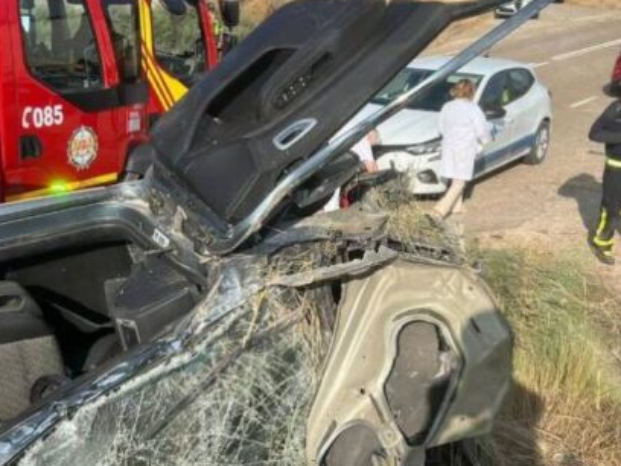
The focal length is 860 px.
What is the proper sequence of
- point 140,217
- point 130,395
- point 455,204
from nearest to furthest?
point 130,395 → point 140,217 → point 455,204

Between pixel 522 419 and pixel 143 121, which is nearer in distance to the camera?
pixel 522 419

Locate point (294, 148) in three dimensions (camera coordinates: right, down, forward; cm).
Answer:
(-4, -22, 225)

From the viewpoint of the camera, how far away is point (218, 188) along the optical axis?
239 centimetres

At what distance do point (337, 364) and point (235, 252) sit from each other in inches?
15.9

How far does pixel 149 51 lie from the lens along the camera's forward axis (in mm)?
7801

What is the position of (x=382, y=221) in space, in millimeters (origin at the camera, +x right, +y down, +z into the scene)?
(207, -32, 2519)

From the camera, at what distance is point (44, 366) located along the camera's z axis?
266 centimetres

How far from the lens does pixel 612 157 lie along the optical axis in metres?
8.05

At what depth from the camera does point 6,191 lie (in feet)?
22.1

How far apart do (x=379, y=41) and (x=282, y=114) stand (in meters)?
0.32

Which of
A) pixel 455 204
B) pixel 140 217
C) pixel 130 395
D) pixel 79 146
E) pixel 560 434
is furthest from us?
pixel 455 204

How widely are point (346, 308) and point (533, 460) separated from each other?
5.22 feet

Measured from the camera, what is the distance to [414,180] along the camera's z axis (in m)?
9.26

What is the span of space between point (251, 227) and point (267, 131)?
262 mm

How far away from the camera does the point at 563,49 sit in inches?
965

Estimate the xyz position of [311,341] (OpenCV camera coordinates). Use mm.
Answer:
(1, 283, 2231)

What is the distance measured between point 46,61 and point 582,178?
7.14 metres

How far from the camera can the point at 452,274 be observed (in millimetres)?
2353

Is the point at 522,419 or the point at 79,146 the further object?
the point at 79,146

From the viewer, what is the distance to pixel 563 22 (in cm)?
3212

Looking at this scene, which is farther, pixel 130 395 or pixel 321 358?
pixel 321 358

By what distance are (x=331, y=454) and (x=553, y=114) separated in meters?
14.1
